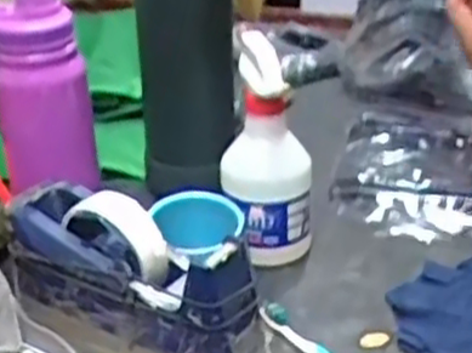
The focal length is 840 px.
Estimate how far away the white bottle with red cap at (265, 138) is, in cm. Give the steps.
Endpoints: (261, 31), (261, 266)
Physical span ≈ 19.9 cm
Span in pixels = 266 − 31 = 235 px
Depth = focal length × physical span / span in pixels = 840 × 19.9 / 235 = 71.1 cm
